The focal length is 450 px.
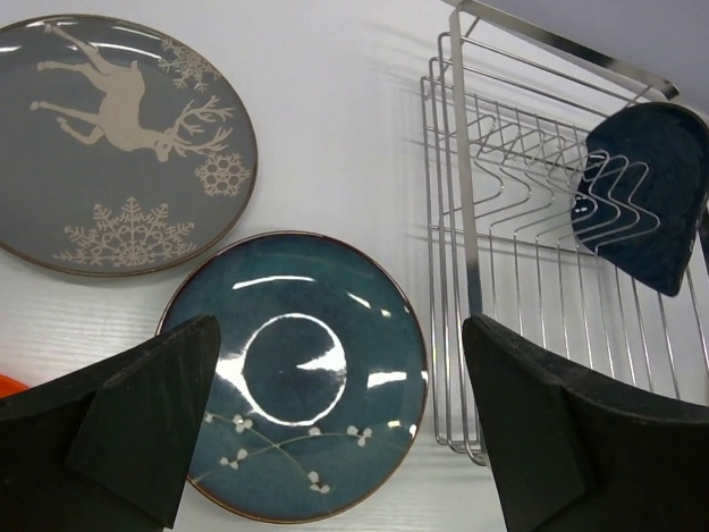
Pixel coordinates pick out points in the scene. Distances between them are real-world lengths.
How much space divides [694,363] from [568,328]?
21.1 cm

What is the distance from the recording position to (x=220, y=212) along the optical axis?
35.1 centimetres

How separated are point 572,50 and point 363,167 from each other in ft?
0.827

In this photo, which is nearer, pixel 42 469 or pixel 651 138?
pixel 42 469

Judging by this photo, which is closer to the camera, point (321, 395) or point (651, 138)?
point (321, 395)

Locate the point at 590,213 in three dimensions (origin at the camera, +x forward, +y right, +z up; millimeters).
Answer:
(503, 270, 60)

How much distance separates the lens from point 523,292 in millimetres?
469

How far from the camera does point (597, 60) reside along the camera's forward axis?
1.537 ft

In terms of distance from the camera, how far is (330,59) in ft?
1.496

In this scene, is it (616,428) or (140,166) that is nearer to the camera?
(616,428)

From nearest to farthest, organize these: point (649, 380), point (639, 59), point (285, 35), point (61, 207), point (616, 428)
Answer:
point (616, 428) < point (61, 207) < point (285, 35) < point (649, 380) < point (639, 59)

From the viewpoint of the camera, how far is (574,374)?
0.090 m

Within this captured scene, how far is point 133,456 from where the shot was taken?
93 mm

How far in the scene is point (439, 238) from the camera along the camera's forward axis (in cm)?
44.5

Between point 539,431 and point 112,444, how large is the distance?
0.085 m

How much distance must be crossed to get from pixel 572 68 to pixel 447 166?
306mm

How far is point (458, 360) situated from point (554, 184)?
0.866ft

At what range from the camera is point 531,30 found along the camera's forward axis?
1.394ft

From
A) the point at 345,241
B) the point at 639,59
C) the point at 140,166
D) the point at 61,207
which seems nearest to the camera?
the point at 61,207

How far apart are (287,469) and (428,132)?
1.174ft

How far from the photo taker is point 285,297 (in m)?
0.358

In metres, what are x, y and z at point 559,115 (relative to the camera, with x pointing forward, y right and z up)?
(0.576, 0.268, 0.197)

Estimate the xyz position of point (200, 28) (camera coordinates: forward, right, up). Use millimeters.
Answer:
(408, -141, 217)
